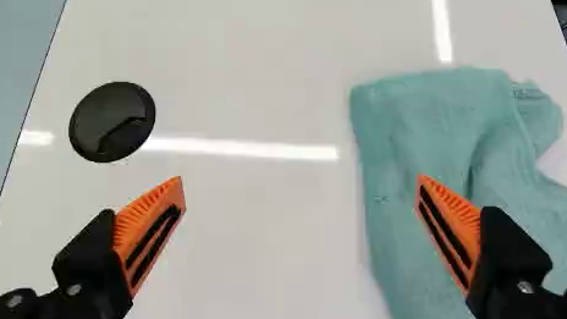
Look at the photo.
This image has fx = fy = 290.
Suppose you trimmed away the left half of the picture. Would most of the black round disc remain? no
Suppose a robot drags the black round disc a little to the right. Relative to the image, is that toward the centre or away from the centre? toward the centre
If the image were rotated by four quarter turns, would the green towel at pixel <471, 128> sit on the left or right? right
